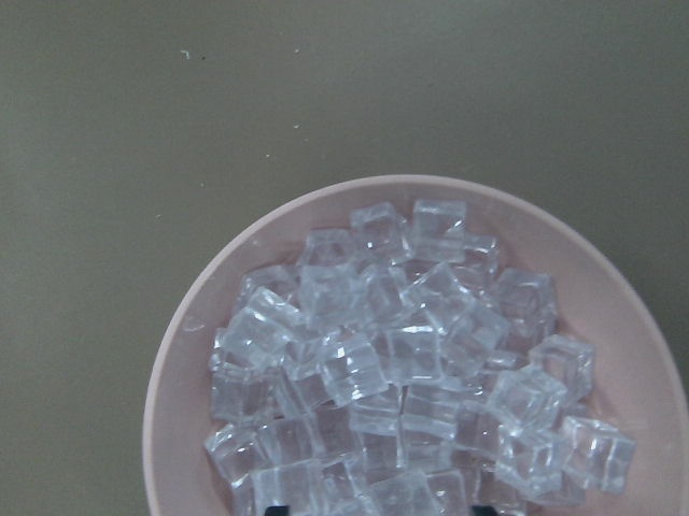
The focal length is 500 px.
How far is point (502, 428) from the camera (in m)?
0.21
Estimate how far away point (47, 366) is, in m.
0.29
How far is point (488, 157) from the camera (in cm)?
29.8
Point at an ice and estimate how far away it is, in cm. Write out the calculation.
Position in the image: (599, 461)
Endpoints: (589, 488), (600, 420)
Size in pixels = √((600 − 589)² + (488 − 420)²) = 69 px
Physical size ≈ 2.8 cm
Distance = focal length × physical size ÷ size in pixels = 500 × 2.8 ÷ 69 = 20.3 cm
